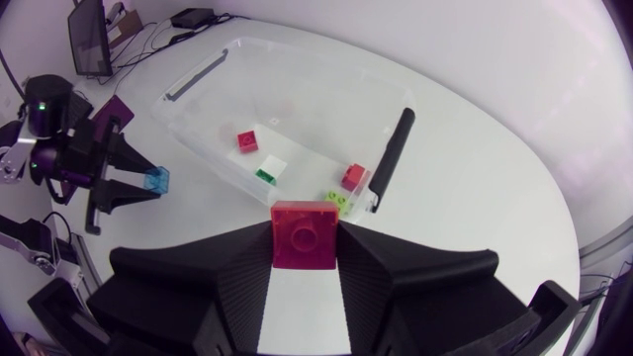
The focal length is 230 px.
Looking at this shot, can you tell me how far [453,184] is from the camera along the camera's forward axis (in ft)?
1.182

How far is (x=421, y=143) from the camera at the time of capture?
0.408 metres

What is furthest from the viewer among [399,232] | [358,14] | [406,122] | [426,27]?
[358,14]

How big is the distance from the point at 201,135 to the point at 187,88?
0.086 metres

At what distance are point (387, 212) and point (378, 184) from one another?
19.8 centimetres

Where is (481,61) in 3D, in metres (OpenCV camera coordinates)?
(0.436, -0.264, 0.393)

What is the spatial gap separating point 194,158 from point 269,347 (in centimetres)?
35.7

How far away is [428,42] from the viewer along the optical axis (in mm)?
458

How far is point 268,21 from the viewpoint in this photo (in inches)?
28.25

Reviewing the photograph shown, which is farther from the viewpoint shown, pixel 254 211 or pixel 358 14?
pixel 358 14

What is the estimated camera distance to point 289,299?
0.276m

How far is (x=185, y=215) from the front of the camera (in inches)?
13.42

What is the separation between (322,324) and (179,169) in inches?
14.52

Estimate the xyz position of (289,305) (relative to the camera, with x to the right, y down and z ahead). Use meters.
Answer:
(-0.026, 0.194, 0.272)

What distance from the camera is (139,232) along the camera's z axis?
319mm

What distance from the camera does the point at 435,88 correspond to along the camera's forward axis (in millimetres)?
502

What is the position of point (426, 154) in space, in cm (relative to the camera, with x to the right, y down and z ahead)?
(23.2, -2.3, 39.4)

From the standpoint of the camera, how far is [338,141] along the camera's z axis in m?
0.348

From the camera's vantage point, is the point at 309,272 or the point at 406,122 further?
the point at 309,272

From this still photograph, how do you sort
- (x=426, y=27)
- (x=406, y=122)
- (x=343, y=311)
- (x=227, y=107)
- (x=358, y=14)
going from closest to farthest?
(x=406, y=122) < (x=343, y=311) < (x=227, y=107) < (x=426, y=27) < (x=358, y=14)

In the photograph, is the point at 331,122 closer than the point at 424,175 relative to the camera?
Yes

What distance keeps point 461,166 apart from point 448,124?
0.114 m

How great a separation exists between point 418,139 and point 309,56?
0.280 m
